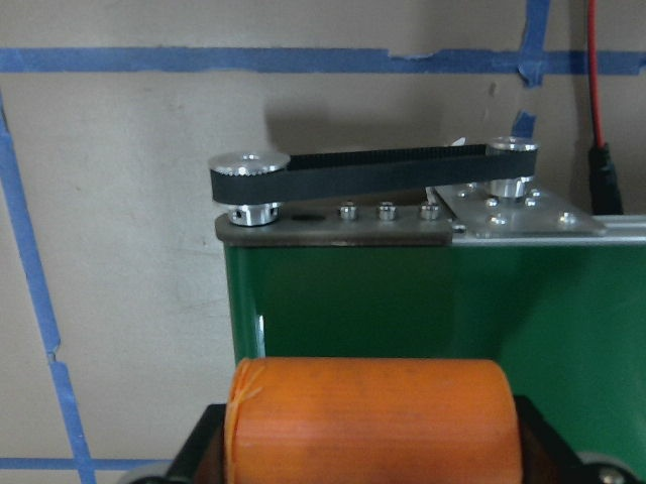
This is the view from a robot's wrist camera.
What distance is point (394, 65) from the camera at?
0.204 m
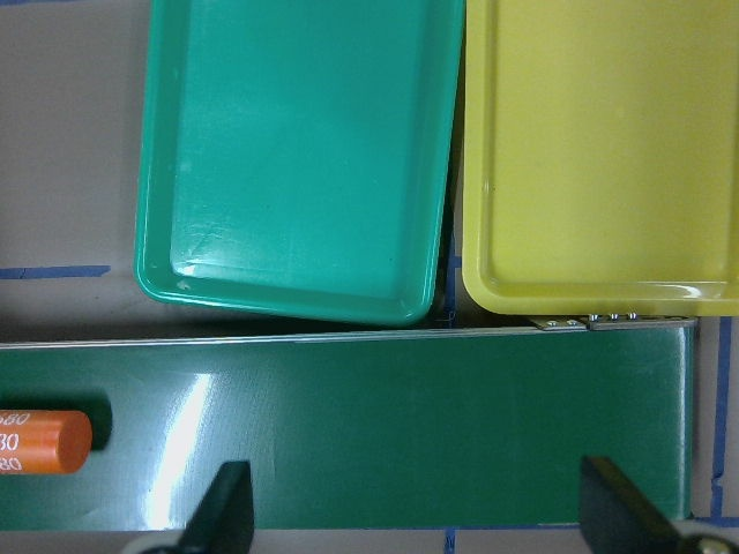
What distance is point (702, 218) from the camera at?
0.451 m
